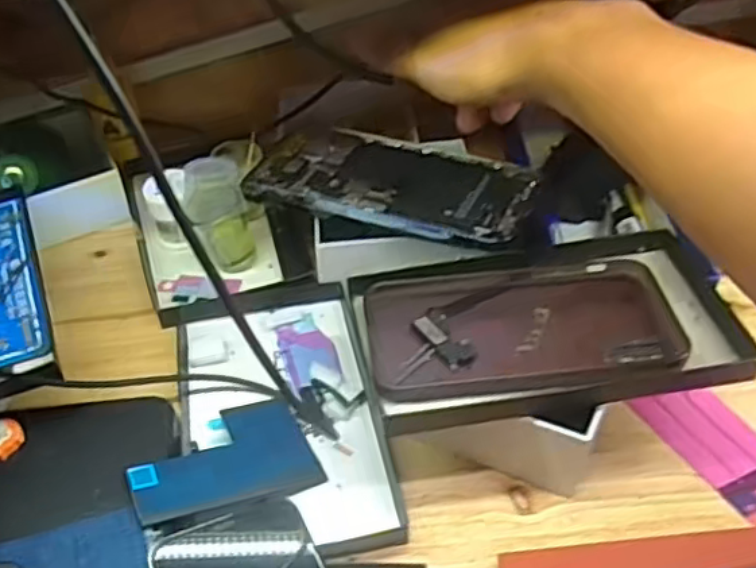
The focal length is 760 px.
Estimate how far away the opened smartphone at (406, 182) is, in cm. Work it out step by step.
Edge pixels: (261, 159), (523, 216)
Physical size across the view ≈ 16.1 cm
Size in pixels = sqrt((523 - 261)^2 + (216 - 159)^2) = 268 px
Depth = focal length * physical size / size in pixels = 760 * 16.1 / 268 = 45.7 cm
